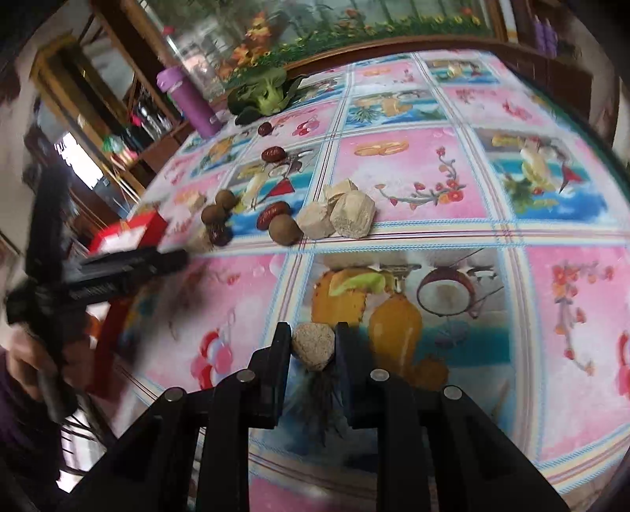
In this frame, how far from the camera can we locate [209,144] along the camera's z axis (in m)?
0.447

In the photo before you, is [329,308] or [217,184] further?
[217,184]

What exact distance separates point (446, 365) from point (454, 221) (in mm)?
91

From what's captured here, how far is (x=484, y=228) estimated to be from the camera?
0.126 metres

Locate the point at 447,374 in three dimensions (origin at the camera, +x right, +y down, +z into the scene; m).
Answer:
(0.065, 0.052, 0.095)

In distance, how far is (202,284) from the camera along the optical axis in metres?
0.195

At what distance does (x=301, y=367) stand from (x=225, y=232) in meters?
0.145

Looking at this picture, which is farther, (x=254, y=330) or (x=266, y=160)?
(x=266, y=160)

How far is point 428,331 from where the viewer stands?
0.362 feet

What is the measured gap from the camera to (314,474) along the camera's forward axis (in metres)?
0.087

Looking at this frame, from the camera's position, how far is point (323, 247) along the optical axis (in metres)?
0.167

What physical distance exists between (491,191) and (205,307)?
0.784 feet

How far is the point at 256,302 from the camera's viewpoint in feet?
0.533

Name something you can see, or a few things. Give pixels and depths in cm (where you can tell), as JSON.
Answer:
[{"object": "pale rough chunk", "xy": [314, 345], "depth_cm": 11.6}, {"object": "date", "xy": [269, 215]}, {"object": "brown fruit", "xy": [284, 230], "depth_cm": 16.6}]

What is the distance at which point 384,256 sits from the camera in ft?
0.476

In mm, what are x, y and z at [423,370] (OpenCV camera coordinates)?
(54, 50, 101)

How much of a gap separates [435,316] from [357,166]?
0.148 metres

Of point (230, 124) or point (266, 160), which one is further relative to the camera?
point (230, 124)
